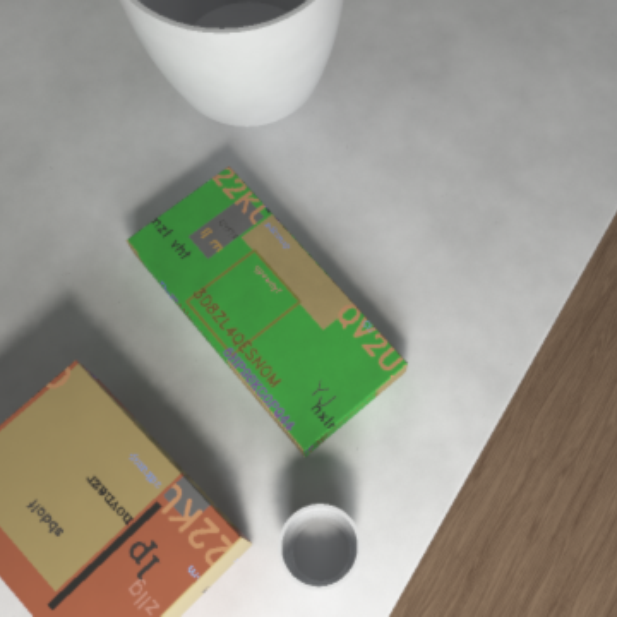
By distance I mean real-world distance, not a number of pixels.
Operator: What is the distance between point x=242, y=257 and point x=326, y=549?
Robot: about 19.8 centimetres
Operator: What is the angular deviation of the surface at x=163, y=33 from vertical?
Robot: about 1 deg
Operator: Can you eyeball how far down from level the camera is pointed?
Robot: about 71 deg
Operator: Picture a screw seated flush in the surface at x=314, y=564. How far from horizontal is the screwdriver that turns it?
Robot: about 90 deg
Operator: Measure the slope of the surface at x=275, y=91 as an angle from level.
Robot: about 80 deg
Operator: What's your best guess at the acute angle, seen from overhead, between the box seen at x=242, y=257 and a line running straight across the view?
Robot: about 50 deg
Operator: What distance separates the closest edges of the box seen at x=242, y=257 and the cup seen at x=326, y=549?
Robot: about 3.7 centimetres
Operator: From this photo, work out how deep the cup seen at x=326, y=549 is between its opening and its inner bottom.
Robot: about 4.7 centimetres
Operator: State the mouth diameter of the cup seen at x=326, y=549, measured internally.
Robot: about 4.3 centimetres
